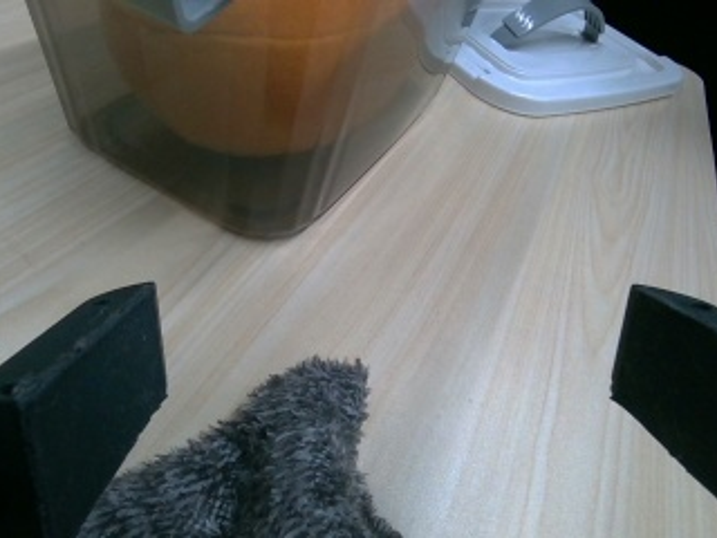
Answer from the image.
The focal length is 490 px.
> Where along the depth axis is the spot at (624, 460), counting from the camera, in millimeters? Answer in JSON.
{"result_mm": 176}
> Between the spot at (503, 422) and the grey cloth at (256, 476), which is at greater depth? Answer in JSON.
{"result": "spot at (503, 422)"}
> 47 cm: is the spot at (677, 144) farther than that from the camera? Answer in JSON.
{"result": false}
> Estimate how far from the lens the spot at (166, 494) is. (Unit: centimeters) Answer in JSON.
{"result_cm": 11.9}
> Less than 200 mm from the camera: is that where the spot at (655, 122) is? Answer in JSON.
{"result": false}
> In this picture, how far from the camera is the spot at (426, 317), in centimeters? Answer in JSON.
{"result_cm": 19.9}
